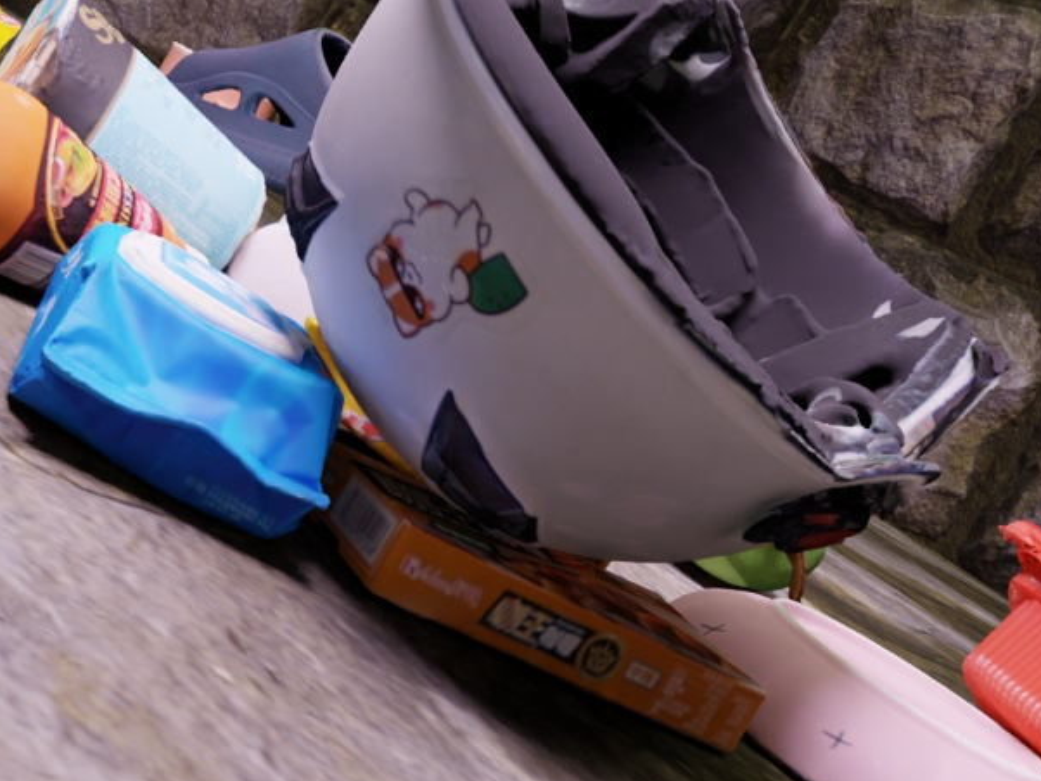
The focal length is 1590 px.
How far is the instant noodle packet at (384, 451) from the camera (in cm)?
65.1
